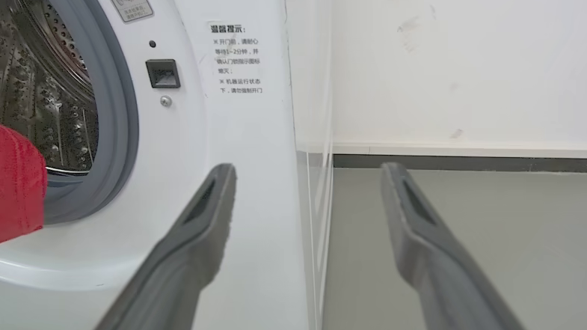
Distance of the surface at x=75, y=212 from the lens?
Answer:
approximately 38.3 centimetres
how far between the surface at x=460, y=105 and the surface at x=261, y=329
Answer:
approximately 69.9 centimetres
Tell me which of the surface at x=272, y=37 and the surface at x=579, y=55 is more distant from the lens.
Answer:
the surface at x=579, y=55
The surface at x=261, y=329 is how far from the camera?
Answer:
approximately 42.3 centimetres
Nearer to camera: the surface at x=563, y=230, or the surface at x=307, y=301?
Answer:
the surface at x=307, y=301
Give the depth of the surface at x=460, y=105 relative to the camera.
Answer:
approximately 86.4 centimetres
